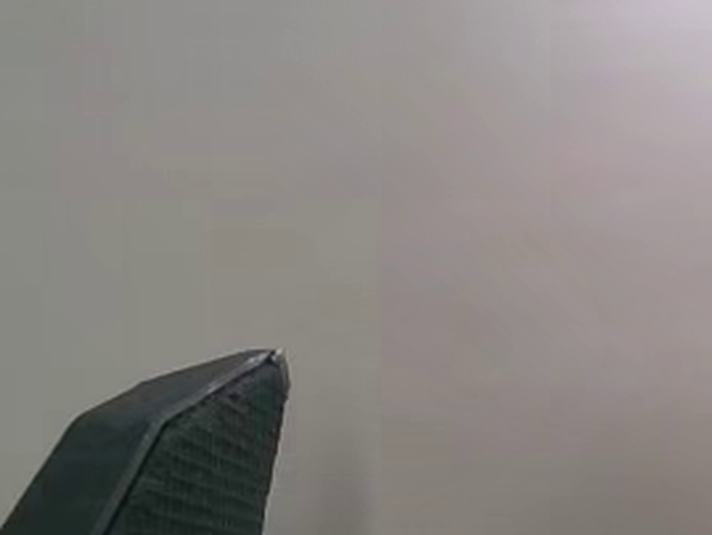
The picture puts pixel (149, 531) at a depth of 7.4 centimetres.
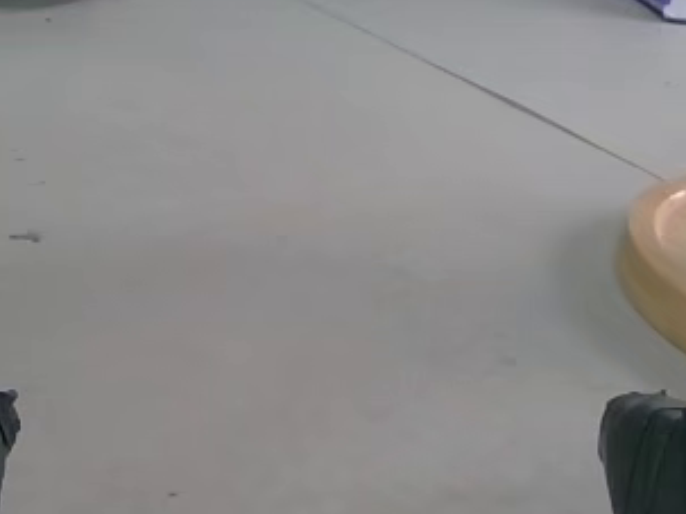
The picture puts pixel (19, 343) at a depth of 18.8 centimetres.
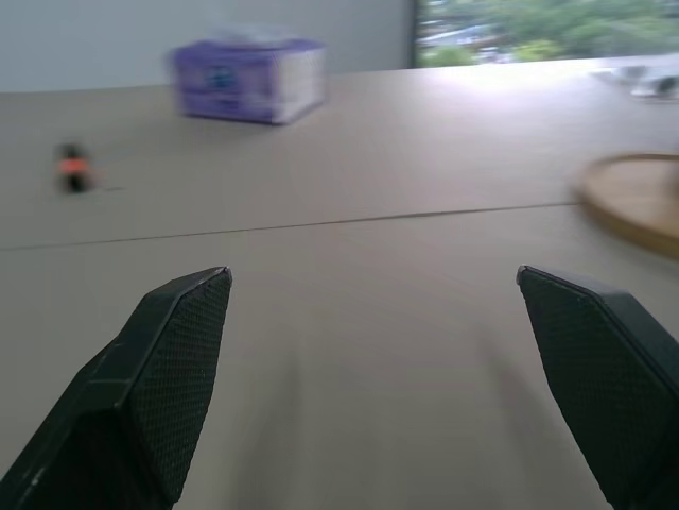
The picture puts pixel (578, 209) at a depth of 23.9 centimetres.
